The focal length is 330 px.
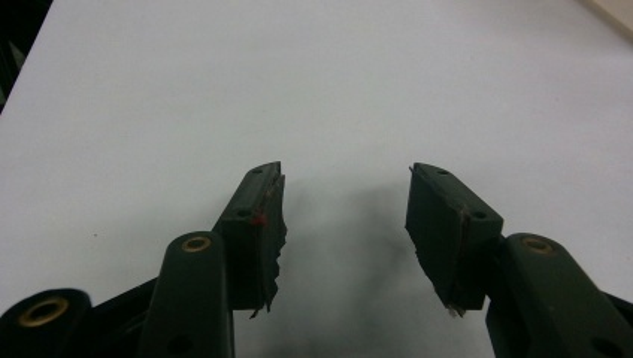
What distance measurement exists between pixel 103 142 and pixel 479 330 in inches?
6.58

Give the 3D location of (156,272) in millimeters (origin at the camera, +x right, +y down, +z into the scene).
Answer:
(-55, 32, 111)

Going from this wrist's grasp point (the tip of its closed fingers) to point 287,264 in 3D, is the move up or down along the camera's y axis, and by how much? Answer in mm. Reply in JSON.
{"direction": "down", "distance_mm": 23}

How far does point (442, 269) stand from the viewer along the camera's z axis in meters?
0.077

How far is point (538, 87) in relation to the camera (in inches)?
5.91

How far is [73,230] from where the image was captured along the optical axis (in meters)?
0.125

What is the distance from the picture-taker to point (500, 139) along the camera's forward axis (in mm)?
136

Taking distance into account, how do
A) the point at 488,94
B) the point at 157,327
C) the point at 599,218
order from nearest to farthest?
the point at 157,327 < the point at 599,218 < the point at 488,94

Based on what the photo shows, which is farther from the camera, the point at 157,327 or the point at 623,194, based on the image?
the point at 623,194

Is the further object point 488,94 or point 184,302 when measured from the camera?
point 488,94

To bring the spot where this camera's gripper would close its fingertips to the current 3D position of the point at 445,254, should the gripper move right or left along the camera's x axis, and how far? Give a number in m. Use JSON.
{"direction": "right", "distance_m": 0.021}

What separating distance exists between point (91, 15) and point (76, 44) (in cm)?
2.8

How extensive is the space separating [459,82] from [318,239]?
0.103 meters

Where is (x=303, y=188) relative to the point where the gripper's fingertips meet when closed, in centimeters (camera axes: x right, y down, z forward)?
(-1.5, -0.4, 1.6)

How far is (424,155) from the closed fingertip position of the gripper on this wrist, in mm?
45

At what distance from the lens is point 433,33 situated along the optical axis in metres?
0.177

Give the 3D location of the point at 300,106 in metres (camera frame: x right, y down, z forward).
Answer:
(-0.007, -0.034, 0.152)

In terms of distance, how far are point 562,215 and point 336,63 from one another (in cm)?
11.9

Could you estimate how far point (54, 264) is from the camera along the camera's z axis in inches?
4.64

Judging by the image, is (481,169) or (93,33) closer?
(481,169)

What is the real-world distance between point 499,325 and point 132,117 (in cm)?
16.5

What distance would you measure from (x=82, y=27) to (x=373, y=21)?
0.575ft

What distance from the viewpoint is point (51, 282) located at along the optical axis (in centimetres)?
11.5

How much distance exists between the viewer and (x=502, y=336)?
0.064m

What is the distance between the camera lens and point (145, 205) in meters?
0.130

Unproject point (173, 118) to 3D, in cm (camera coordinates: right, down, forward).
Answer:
(-6.7, -2.9, 15.2)

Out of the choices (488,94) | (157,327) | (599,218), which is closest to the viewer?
(157,327)
